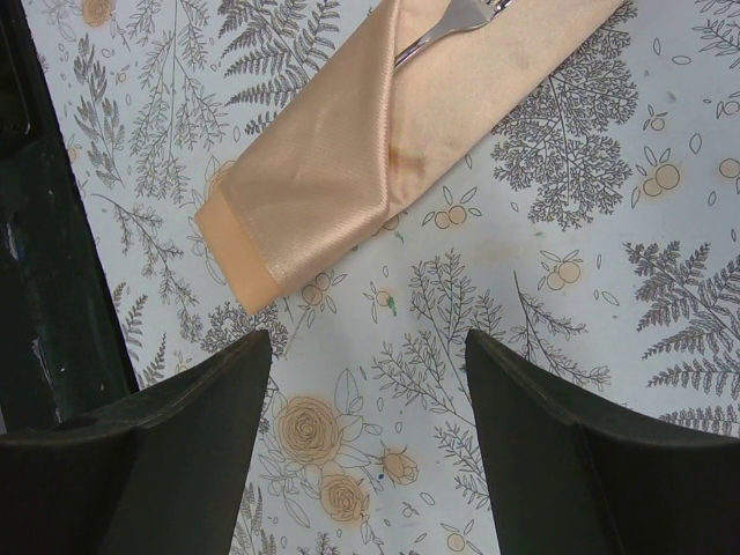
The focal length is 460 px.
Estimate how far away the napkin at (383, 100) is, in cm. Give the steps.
Real span ~ 8.5 cm
Edges: (337, 52), (447, 169)
Span in pixels = sqrt((447 - 337)**2 + (169 - 52)**2) = 161 px
Depth = focal length * real span / span in pixels = 460 * 8.5 / 161 = 24.3 cm
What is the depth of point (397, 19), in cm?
22.3
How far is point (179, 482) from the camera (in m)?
0.081
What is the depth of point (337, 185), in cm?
22.5
